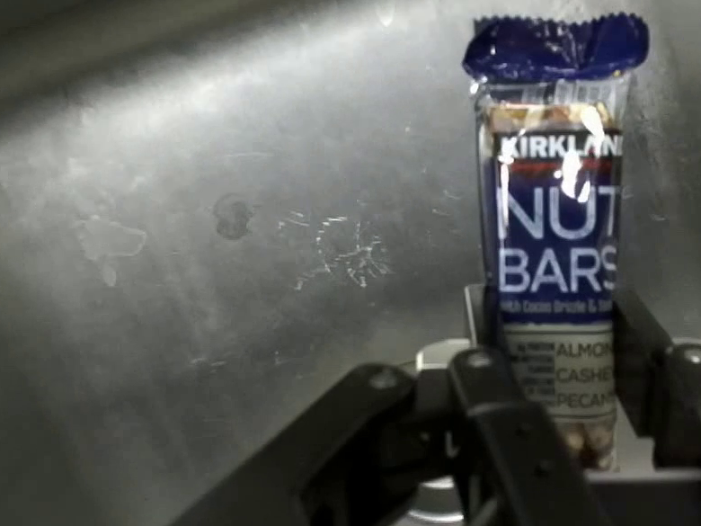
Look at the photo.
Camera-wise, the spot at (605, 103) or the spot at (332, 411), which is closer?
spot at (332, 411)
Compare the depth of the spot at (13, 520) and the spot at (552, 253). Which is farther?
spot at (13, 520)
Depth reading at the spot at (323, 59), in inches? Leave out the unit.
12.8
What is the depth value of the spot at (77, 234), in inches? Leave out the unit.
14.2
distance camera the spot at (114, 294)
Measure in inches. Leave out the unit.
14.4
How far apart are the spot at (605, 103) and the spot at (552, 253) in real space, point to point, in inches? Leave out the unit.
1.4
